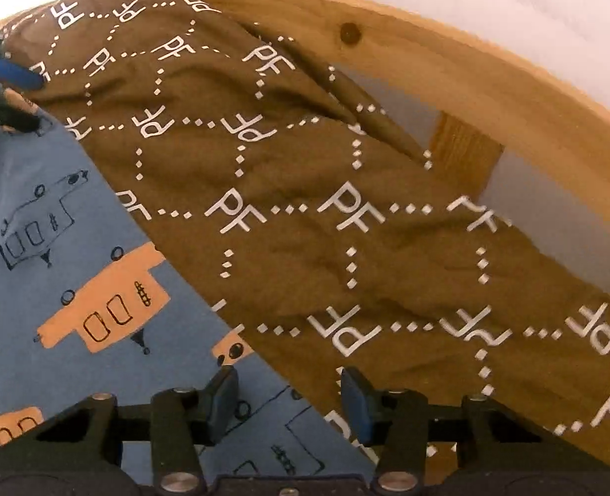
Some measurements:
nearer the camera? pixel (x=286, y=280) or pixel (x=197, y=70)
pixel (x=286, y=280)
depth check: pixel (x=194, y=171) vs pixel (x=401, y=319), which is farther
pixel (x=194, y=171)
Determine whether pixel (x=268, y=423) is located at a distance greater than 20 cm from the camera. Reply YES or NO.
NO
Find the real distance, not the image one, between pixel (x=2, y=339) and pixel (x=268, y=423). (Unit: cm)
roughly 15.9 cm
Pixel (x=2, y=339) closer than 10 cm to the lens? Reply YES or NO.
NO
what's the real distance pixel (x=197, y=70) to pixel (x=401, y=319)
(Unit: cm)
roughly 22.7 cm
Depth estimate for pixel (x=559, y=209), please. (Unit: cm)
roughly 20.1 cm
